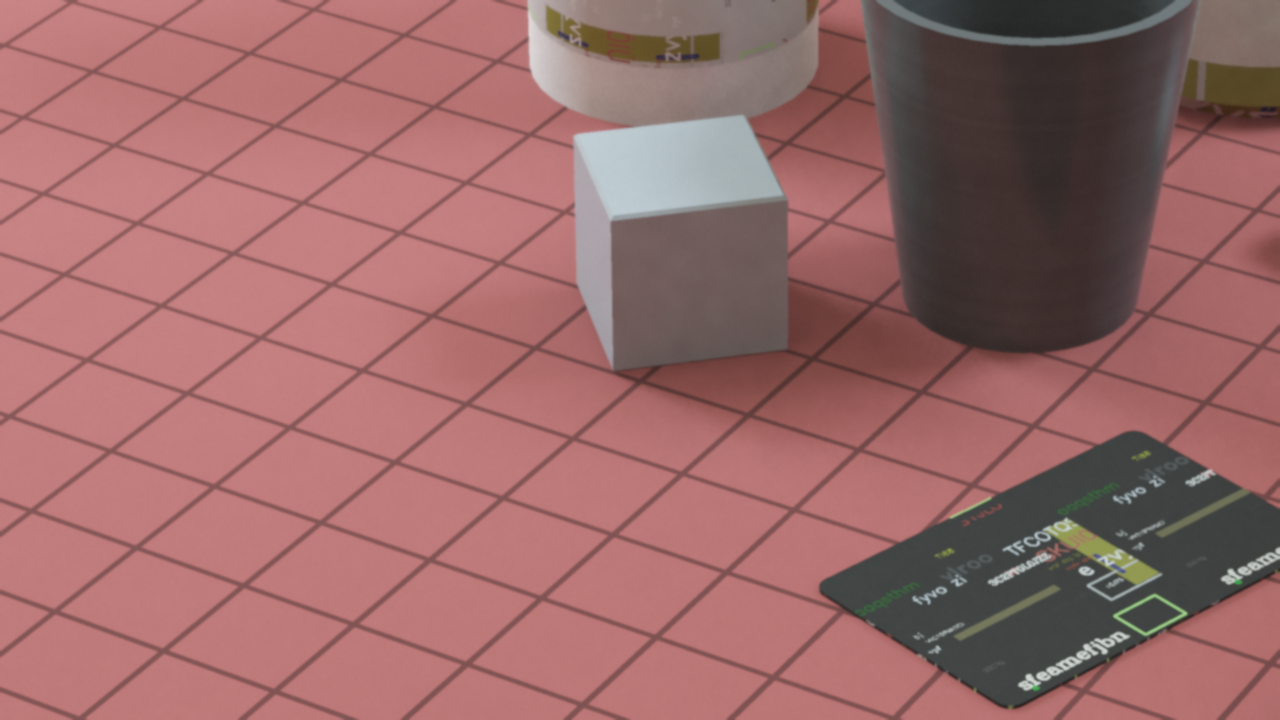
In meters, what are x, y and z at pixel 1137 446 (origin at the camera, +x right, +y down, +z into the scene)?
(0.098, 0.017, 0.962)

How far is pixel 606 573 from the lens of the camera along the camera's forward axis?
0.927 metres

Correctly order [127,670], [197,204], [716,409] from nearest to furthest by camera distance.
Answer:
[127,670], [716,409], [197,204]

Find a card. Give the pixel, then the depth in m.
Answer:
(1066, 568), 0.925 m

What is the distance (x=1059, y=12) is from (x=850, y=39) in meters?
0.110

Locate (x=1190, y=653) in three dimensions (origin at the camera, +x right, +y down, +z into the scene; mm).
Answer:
(102, 54, 902)

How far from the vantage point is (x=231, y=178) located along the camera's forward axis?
1062 millimetres

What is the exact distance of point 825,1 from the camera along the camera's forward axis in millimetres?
1131

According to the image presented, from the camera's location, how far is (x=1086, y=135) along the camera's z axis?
96.2 cm

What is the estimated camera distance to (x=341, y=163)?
1.067 meters

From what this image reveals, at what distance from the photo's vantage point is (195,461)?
3.161ft

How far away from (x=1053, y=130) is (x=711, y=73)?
132mm

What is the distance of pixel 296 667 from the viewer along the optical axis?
90.2 centimetres

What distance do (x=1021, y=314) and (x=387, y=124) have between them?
0.169 m

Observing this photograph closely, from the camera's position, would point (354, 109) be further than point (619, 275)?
Yes

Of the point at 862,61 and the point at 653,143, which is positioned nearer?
the point at 653,143

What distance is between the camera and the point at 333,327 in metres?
1.007

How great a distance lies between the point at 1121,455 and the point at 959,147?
0.069 meters
